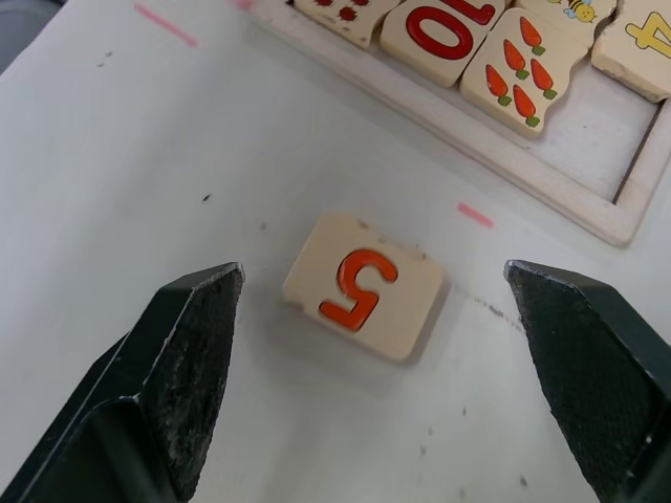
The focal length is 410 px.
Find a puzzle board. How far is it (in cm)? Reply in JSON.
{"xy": [598, 161], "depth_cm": 11.9}
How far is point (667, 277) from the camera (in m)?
0.113
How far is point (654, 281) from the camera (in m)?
0.112
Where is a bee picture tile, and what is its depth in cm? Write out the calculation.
Location: (518, 73)
Opposite edges: (482, 45), (561, 95)
Size in the image = sqrt((561 - 482)^2 + (95 - 45)^2) = 93 px
True size ≈ 2.8 cm
Depth = focal length * true size / size in the image = 410 * 2.8 / 93 = 12.3 cm
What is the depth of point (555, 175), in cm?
11.6
